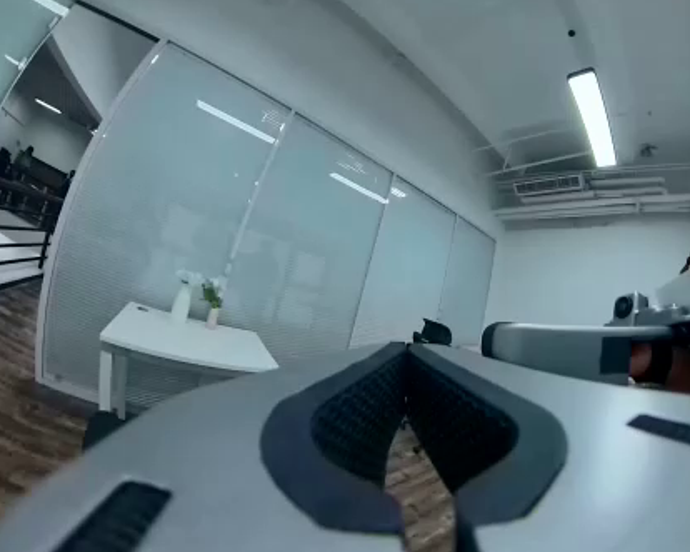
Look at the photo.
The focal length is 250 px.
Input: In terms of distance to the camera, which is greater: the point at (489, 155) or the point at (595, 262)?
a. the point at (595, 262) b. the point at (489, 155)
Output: b
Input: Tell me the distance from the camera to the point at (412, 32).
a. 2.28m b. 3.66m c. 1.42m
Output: c
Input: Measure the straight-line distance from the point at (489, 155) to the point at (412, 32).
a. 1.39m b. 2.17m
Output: b
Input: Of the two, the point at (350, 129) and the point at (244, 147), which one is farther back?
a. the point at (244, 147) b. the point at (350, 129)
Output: b
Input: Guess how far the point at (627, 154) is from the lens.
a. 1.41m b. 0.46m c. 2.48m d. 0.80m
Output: a
